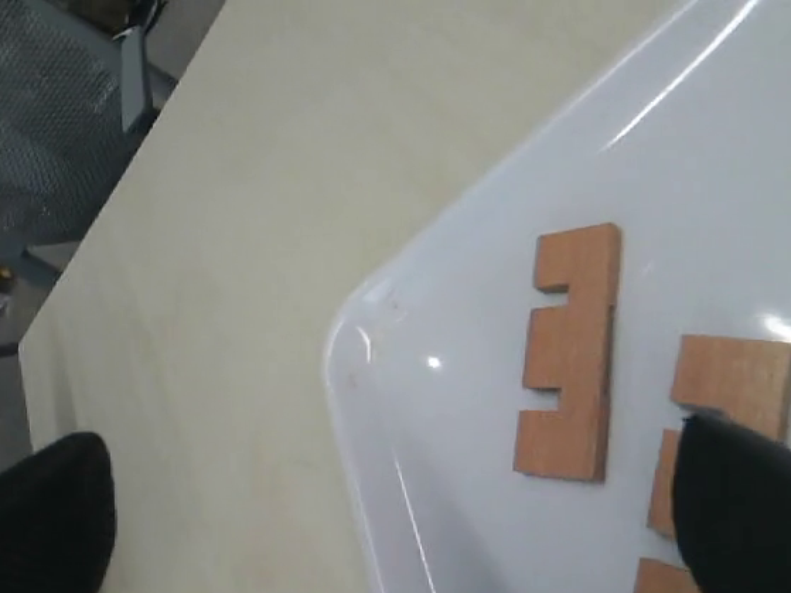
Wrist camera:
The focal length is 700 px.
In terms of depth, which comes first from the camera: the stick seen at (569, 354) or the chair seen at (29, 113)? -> the stick
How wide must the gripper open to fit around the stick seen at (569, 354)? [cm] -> 2.5 centimeters
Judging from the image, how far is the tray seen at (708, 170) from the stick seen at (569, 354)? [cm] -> 6.4 centimeters
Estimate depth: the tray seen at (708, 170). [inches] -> 7.8 inches
